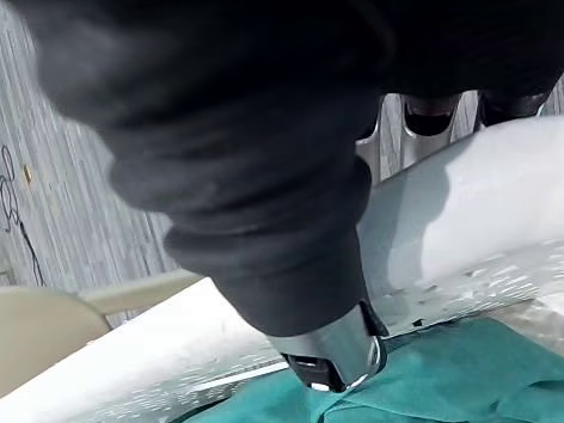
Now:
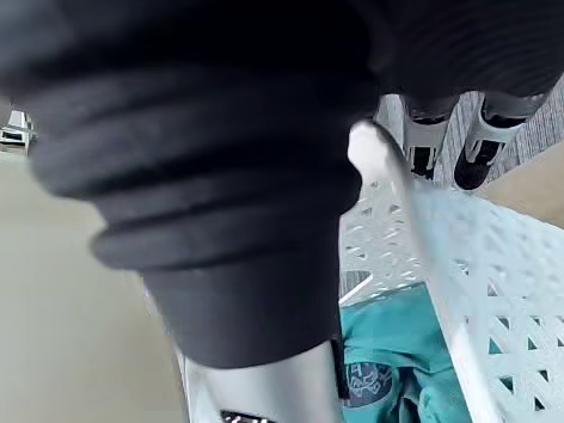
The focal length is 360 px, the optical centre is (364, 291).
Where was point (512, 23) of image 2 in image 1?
on the gripper
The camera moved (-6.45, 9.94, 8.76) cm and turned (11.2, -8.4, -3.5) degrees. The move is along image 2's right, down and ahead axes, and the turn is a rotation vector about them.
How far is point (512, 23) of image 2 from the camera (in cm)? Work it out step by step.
Match in image 1: it moves with the camera, so can't triangulate
Depth ≈ 5.8 cm
